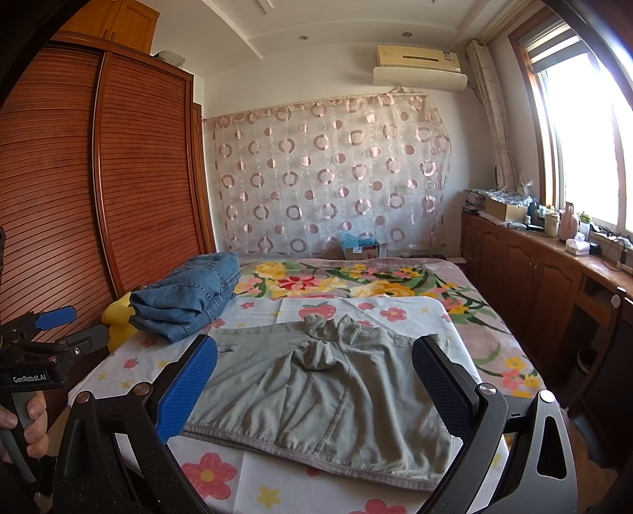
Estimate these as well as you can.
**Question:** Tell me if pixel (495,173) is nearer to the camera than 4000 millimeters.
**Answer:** Yes

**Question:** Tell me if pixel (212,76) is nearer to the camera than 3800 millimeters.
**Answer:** Yes

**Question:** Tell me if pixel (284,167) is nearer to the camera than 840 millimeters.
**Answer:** No

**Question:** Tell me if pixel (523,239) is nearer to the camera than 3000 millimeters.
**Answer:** Yes

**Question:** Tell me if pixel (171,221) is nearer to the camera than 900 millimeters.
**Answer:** No

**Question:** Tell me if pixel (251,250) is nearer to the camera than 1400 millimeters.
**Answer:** No

